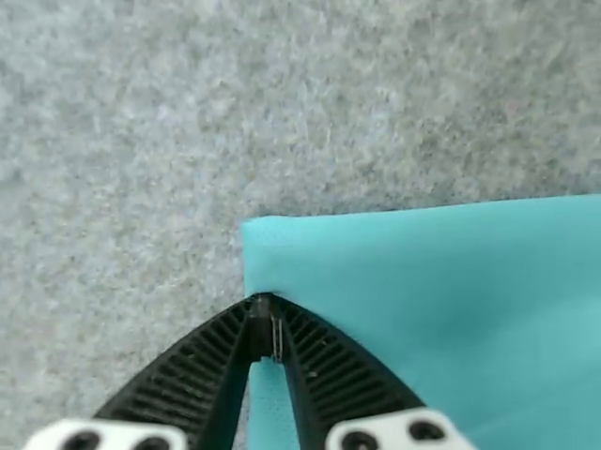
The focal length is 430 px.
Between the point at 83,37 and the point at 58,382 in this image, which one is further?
the point at 58,382

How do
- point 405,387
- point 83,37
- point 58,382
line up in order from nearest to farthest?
point 405,387
point 83,37
point 58,382

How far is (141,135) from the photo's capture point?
0.11 metres

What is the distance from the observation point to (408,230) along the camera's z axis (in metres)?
0.11

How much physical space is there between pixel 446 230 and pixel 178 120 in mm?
75

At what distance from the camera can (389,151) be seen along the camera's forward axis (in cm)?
11.3

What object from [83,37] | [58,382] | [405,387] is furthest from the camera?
[58,382]

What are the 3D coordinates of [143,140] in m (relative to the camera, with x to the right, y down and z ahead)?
(-0.038, -0.021, 0.112)

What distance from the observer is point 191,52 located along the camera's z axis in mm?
107

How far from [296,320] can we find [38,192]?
7.7 centimetres

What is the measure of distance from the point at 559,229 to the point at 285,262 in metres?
0.07

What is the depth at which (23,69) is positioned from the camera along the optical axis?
0.354 feet

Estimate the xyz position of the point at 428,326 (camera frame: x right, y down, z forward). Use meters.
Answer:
(0.038, 0.029, 0.118)

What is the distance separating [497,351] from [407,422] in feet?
0.19

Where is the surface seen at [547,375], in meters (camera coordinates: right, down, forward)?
(0.072, 0.044, 0.120)

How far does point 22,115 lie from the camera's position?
0.363 feet

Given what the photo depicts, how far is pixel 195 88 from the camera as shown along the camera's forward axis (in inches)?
4.29

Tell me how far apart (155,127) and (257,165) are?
28 mm

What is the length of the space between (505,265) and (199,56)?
0.314 ft

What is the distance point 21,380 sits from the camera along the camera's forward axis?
0.13m

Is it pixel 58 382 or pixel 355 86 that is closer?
pixel 355 86

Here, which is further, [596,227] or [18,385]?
[18,385]

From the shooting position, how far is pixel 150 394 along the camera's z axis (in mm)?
85
